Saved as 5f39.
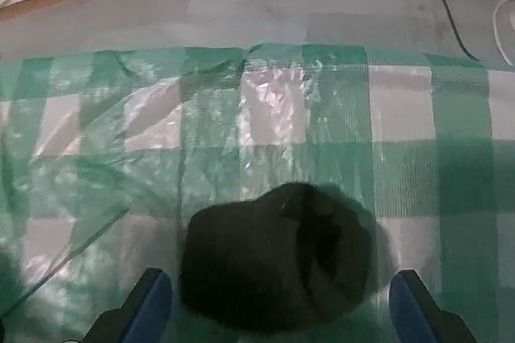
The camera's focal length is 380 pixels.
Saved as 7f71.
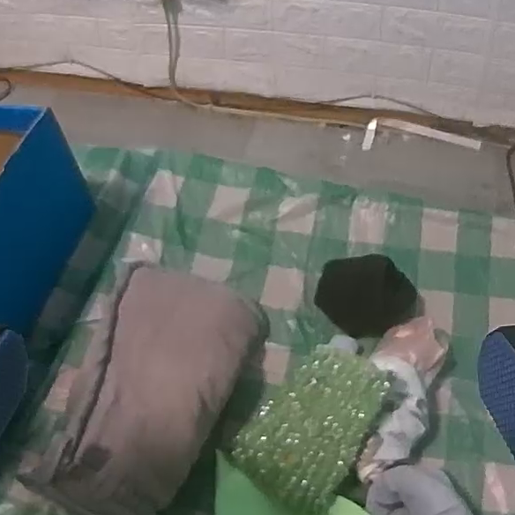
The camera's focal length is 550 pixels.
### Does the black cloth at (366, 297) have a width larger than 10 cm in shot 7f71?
no

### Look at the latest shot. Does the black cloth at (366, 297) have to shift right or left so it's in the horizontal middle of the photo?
left

